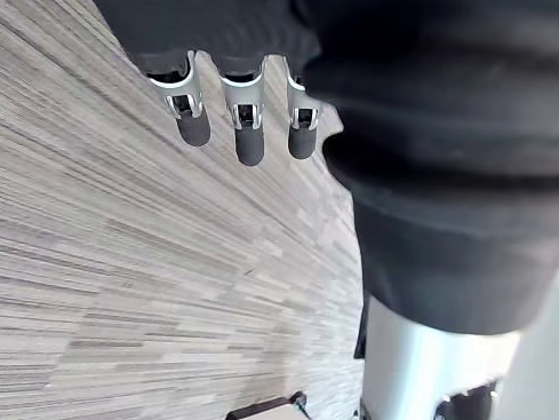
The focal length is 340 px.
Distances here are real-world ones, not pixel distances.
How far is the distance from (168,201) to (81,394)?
1.570 ft

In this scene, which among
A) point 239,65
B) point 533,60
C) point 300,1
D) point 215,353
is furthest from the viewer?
point 215,353

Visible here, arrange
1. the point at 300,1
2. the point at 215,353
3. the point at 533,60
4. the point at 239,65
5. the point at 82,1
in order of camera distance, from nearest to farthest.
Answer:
the point at 533,60 → the point at 300,1 → the point at 239,65 → the point at 82,1 → the point at 215,353

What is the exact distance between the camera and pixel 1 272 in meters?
0.554

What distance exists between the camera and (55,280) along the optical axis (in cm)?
62.8

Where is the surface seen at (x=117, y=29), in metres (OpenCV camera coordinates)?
(-0.044, -0.049, 0.095)

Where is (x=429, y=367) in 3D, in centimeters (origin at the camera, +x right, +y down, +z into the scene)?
(3.7, 3.8, 8.5)

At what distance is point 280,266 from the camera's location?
1.269m

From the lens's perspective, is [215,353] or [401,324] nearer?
[401,324]

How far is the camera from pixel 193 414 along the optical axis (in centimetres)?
127.1

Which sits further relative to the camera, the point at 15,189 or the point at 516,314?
the point at 15,189

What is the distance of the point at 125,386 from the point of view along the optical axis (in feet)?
2.971

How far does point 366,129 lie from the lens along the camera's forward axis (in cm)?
7.4

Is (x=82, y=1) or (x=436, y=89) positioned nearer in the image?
(x=436, y=89)

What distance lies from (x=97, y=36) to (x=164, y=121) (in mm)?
172

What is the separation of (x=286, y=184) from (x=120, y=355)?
60.9 cm

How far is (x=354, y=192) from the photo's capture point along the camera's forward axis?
0.081 meters

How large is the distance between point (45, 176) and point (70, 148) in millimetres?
55

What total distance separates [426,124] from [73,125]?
586 mm

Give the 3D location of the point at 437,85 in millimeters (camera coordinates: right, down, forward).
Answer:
(27, -21, 57)

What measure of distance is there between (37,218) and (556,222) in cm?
65.0

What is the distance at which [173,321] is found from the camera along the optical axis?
36.61 inches

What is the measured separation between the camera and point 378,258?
3.30 inches
